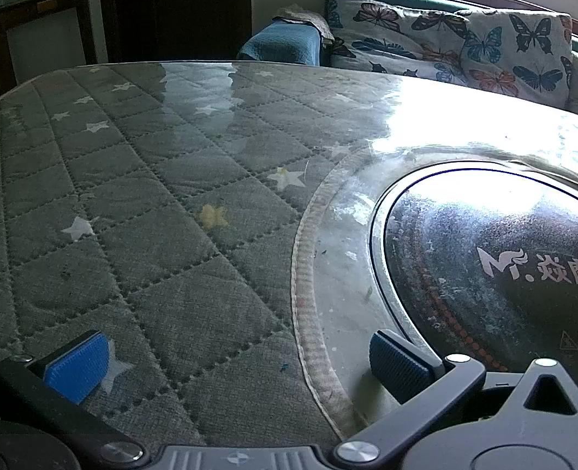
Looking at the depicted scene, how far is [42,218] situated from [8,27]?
6.073 ft

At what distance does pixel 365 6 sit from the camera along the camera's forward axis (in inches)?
59.77

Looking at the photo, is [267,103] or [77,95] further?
[77,95]

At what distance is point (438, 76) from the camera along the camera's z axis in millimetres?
1441

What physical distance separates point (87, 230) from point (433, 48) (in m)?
1.69

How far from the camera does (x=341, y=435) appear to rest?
0.13 metres

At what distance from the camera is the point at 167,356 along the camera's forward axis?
15.2 centimetres

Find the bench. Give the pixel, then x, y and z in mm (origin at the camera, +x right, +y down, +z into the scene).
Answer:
(139,235), at (-81, 0, 211)

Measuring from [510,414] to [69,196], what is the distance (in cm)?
26.4

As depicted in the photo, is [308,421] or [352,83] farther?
[352,83]

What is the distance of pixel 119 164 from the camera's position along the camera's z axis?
0.27 meters

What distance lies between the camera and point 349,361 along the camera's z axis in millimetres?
158

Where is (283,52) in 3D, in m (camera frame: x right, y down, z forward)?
(-0.006, -0.551, 1.135)

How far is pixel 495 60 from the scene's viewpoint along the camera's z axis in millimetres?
1462

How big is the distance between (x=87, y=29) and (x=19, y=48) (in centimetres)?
57.2

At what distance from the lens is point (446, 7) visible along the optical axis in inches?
60.10

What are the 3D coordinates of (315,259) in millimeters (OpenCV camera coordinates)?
(14, 12, 205)

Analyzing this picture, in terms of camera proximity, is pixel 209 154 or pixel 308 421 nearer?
pixel 308 421
